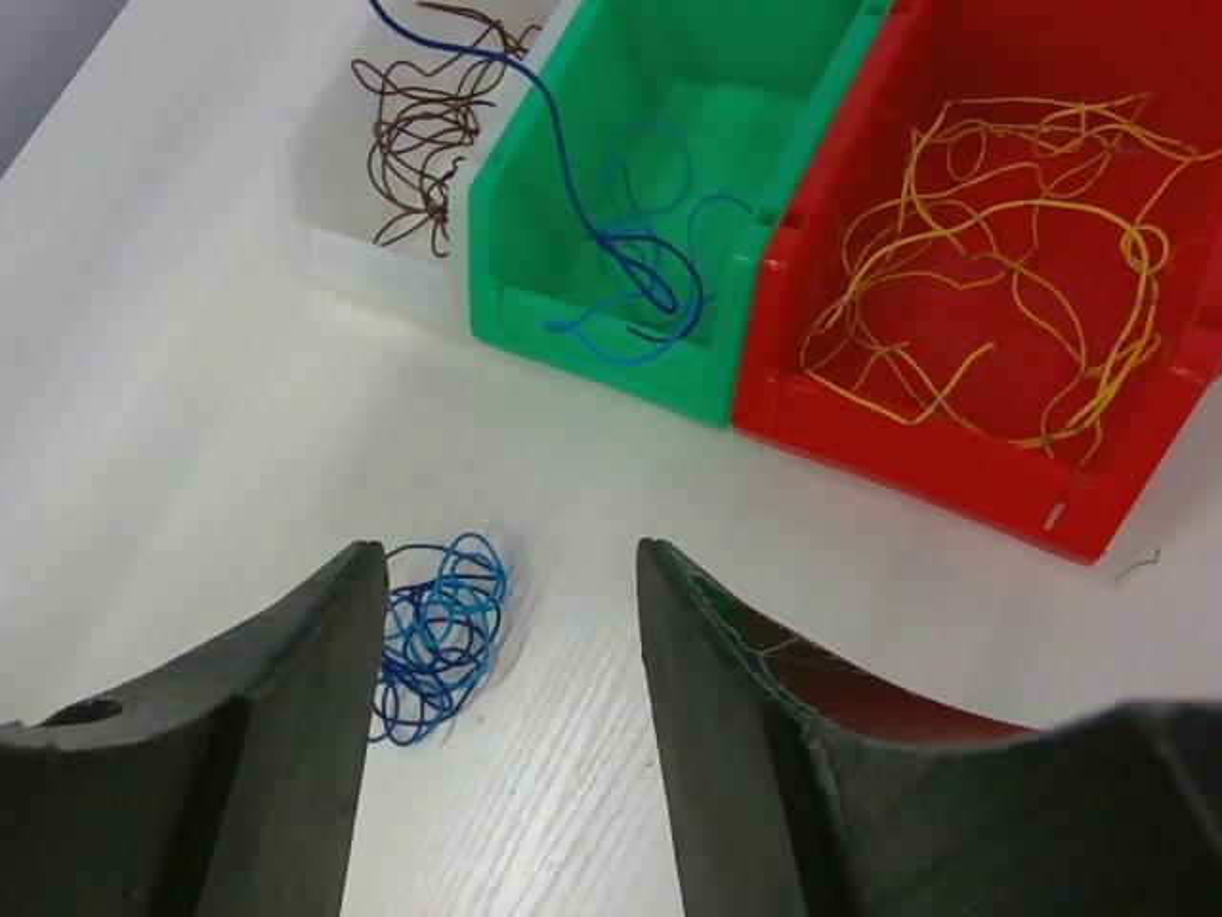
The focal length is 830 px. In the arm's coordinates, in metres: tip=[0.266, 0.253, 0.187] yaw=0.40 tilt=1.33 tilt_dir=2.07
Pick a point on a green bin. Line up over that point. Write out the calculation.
Green bin: at (608, 360)
Going straight down, the gripper lands at: (695, 694)
Offset right in the image ≈ -0.016 m
Offset up in the image ≈ 0.121 m
Image right, in the arm's axes = (cos(yaw), sin(yaw)) = (cos(0.40), sin(0.40)) = (0.921, 0.389)
Image up, in the arm's axes = (-sin(yaw), cos(yaw)) = (-0.389, 0.921)
Move = offset right × image right + offset up × image up = -0.016 × (0.921, 0.389) + 0.121 × (-0.389, 0.921) = (-0.062, 0.105) m
Goal = tip + move = (0.266, 0.253) + (-0.062, 0.105) = (0.204, 0.358) m
Distance to move = √((-0.062)² + 0.105²) = 0.122 m
Lined up before the move (within 0.02 m)? 0.122 ≥ 0.02, so no
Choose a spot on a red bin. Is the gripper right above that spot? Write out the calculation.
Red bin: at (894, 449)
Going straight down, the gripper lands at: (695, 694)
Offset right in the image ≈ 0.078 m
Offset up in the image ≈ 0.067 m
Image right, in the arm's axes = (cos(yaw), sin(yaw)) = (cos(0.40), sin(0.40)) = (0.921, 0.389)
Image up, in the arm's axes = (-sin(yaw), cos(yaw)) = (-0.389, 0.921)
Move = offset right × image right + offset up × image up = 0.078 × (0.921, 0.389) + 0.067 × (-0.389, 0.921) = (0.046, 0.092) m
Goal = tip + move = (0.266, 0.253) + (0.046, 0.092) = (0.312, 0.345) m
Distance to move = √(0.046² + 0.092²) = 0.103 m
Lined up (within 0.02 m)? 0.103 ≥ 0.02, so no
